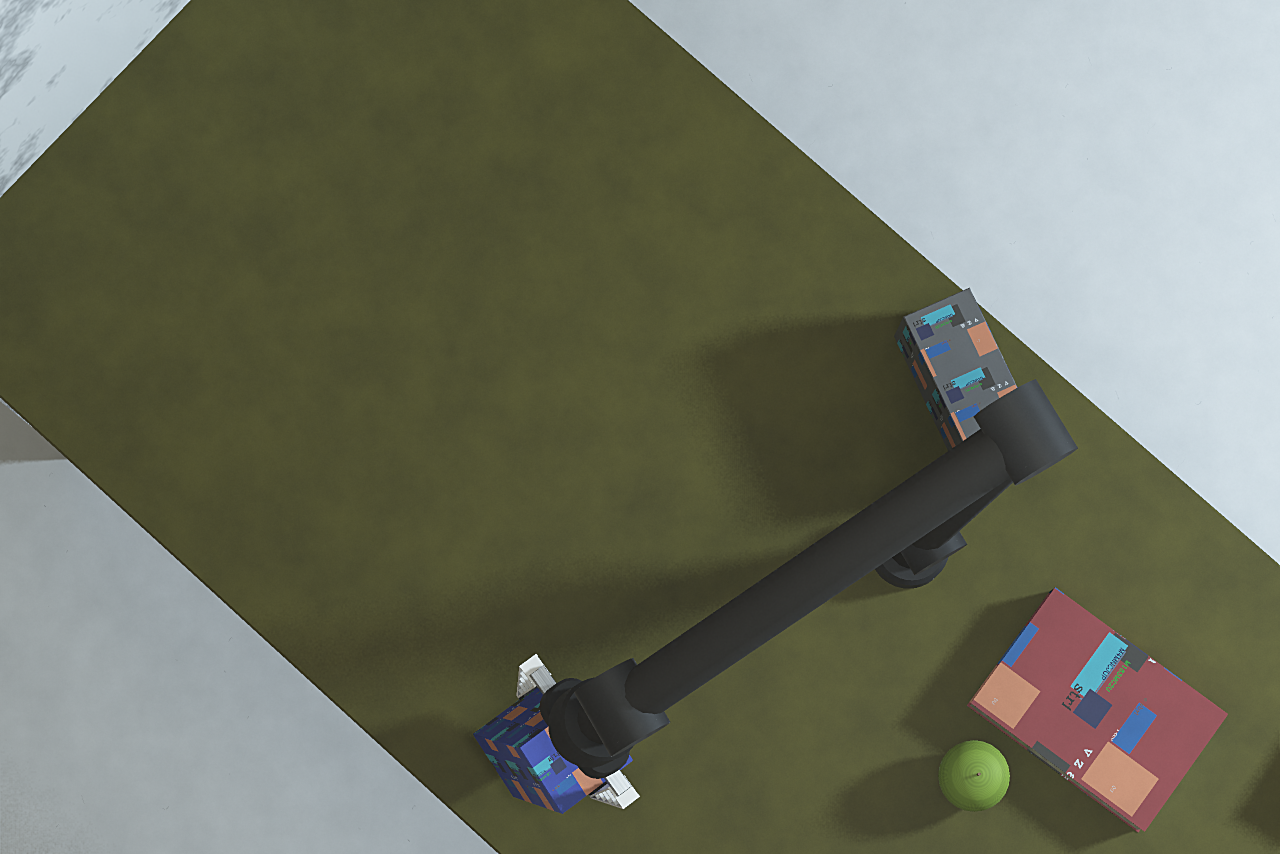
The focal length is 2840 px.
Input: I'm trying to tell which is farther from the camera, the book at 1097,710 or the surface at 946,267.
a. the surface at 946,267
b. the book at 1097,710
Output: a
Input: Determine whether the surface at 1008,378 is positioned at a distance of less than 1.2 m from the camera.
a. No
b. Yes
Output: a
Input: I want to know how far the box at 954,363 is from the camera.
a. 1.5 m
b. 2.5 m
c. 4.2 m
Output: b
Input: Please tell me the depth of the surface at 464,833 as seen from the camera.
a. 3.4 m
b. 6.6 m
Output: a
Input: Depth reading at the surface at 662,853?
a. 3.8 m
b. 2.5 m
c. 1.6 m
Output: b
